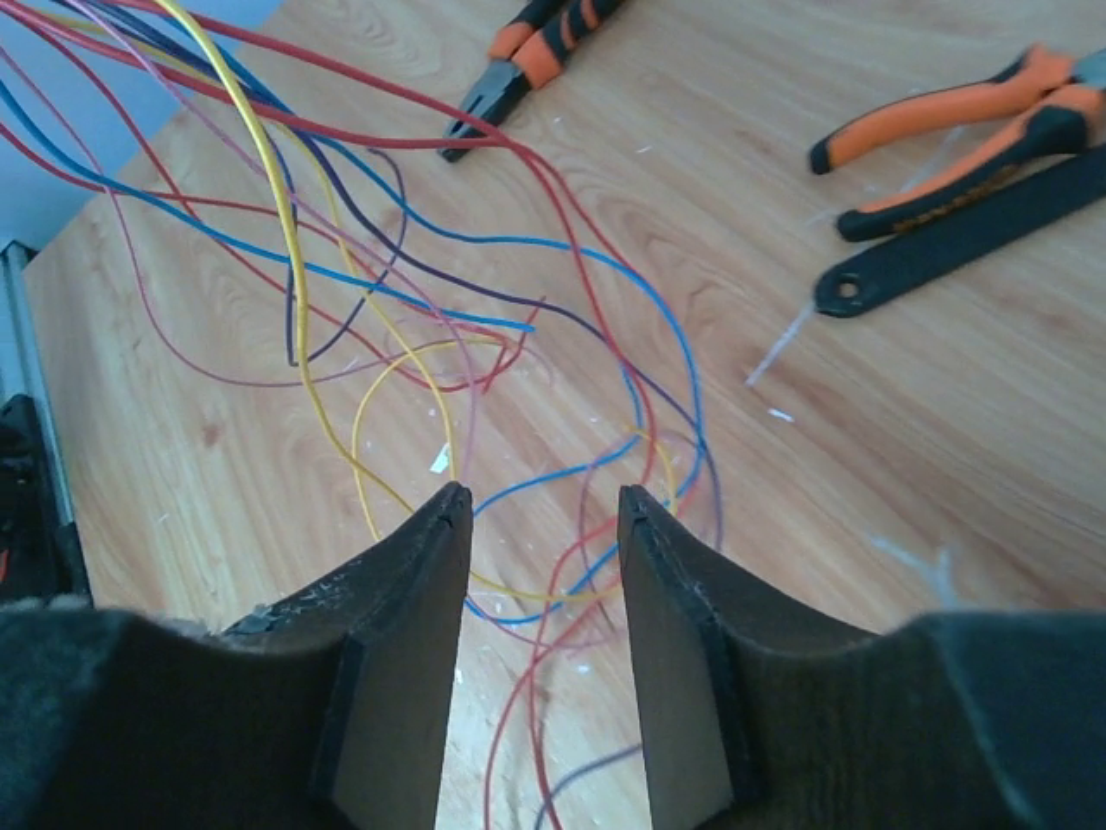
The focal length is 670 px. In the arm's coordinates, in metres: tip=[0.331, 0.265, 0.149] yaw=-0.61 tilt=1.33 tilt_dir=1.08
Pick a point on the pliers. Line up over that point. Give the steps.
Pliers: pixel (1049, 90)
Where the gripper would land: (672, 595)
Offset right in the picture ≈ 0.166 m
Offset up in the picture ≈ 0.173 m
Picture right, in the arm's axes = (cos(yaw), sin(yaw)) = (cos(-0.61), sin(-0.61)) = (0.820, -0.573)
Picture up, in the arm's axes = (-sin(yaw), cos(yaw)) = (0.573, 0.820)
Move = offset right × picture right + offset up × picture up = 0.166 × (0.820, -0.573) + 0.173 × (0.573, 0.820) = (0.235, 0.047) m
New position = tip + move = (0.331, 0.265) + (0.235, 0.047) = (0.566, 0.312) m
Distance to move = √(0.235² + 0.047²) = 0.240 m
Already lined up (within 0.02 m)? 0.240 ≥ 0.02, so no
